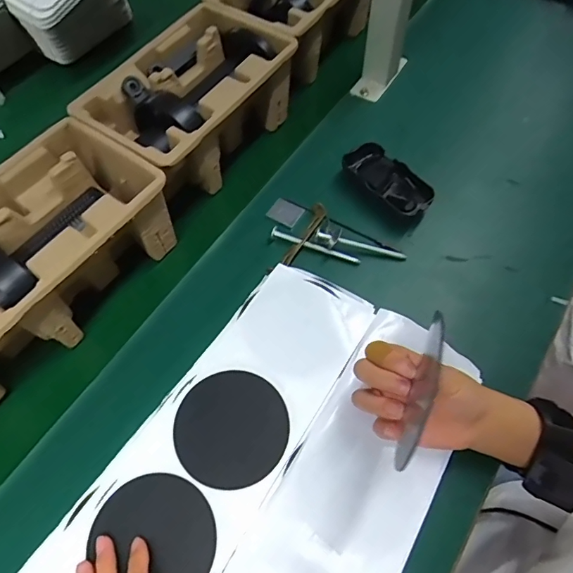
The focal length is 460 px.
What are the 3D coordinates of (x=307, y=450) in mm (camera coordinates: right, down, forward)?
(18, 136, 379)

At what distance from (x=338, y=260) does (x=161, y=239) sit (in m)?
0.189

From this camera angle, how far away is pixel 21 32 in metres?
0.629

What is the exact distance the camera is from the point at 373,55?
575mm

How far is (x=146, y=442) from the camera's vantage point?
38.2 cm

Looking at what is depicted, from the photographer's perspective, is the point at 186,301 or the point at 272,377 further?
the point at 186,301

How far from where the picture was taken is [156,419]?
0.397 m

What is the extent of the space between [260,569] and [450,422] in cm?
18.0

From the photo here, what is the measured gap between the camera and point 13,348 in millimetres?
453

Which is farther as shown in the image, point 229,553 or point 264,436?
point 264,436

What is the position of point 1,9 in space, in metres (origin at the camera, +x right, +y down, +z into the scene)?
(-0.374, -0.363, 0.600)

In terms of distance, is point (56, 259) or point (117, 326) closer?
point (56, 259)

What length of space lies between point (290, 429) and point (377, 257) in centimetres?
20.5

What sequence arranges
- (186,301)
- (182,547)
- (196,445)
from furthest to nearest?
(186,301), (196,445), (182,547)

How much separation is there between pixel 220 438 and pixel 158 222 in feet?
0.717

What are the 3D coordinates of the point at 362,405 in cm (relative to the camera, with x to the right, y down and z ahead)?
(5.6, 8.8, 33.8)

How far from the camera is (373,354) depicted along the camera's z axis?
342mm

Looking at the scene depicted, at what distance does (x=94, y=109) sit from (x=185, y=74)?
126 mm

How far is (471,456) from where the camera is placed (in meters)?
0.379

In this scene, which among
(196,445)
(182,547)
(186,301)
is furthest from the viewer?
(186,301)

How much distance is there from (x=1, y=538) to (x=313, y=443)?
312mm

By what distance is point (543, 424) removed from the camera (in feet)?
1.194

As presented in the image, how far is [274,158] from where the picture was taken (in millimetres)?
616
